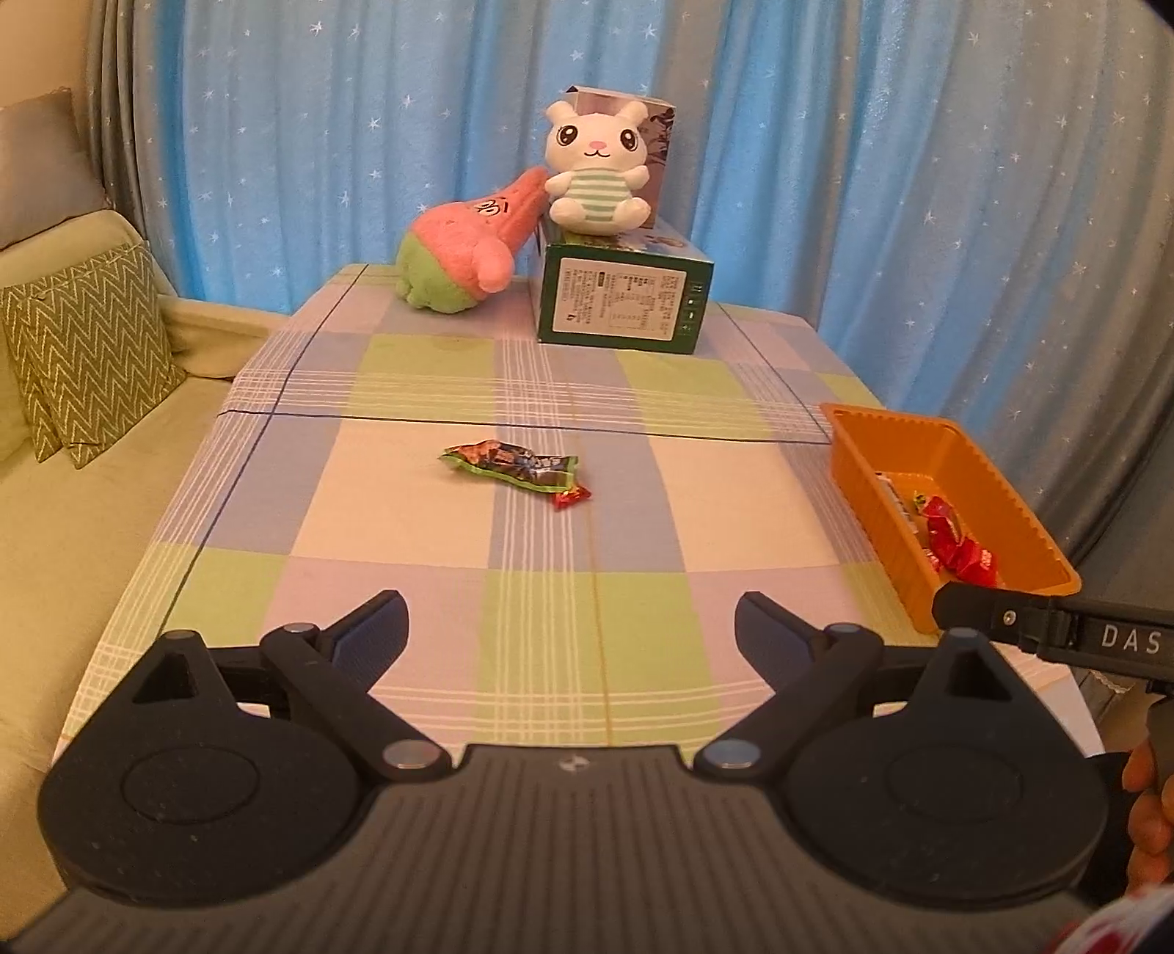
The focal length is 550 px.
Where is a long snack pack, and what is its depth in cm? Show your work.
Position in the image: (515, 465)
Edge pixels: (473, 443), (589, 492)
Span in the image = √((589 − 473)² + (492 − 443)²) = 126 px
Physical span ≈ 10.1 cm
Distance = focal length × physical span ÷ span in the image = 550 × 10.1 ÷ 126 = 44.1 cm
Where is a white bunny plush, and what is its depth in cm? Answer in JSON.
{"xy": [596, 153], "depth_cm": 55.9}
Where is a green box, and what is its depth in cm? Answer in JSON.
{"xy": [633, 289], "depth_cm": 61.9}
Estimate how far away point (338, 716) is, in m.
0.07
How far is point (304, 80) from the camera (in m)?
0.80
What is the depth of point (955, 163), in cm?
67.1
